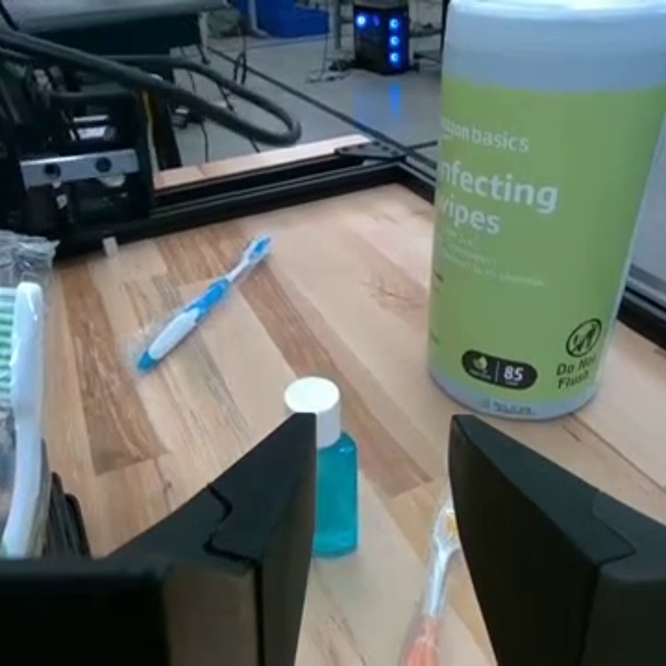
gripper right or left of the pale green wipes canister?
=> left
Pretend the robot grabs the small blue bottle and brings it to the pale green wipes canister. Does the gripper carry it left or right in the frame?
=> right
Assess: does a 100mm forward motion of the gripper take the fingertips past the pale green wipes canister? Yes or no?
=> no
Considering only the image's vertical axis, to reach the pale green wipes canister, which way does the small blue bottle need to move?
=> up
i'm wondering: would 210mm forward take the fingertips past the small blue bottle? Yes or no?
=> yes
